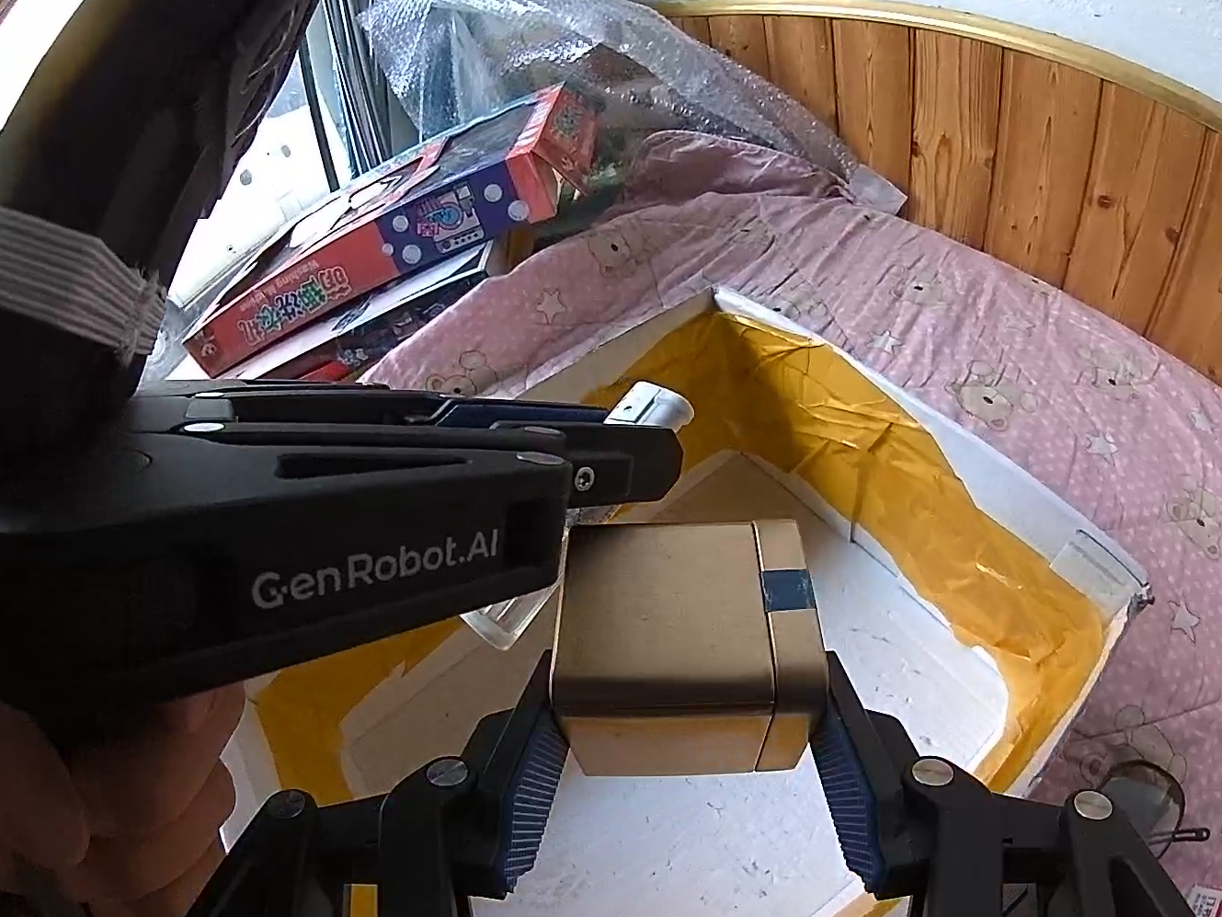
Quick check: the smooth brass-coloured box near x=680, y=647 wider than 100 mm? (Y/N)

N

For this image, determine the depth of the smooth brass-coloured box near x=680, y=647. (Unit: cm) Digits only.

10.2

